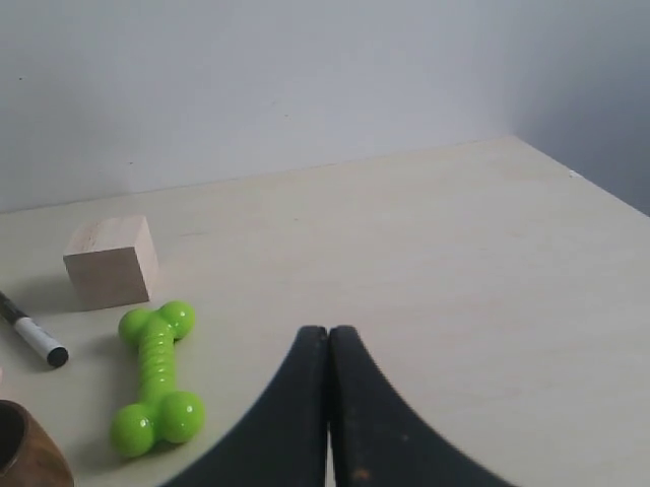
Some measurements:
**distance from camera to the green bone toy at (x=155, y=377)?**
About 13.2 in.

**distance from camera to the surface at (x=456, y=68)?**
About 26.7 in.

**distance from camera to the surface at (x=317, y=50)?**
About 24.8 in.

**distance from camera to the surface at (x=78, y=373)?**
About 15.1 in.

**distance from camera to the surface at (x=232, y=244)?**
About 21.1 in.

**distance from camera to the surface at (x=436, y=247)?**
About 19.7 in.

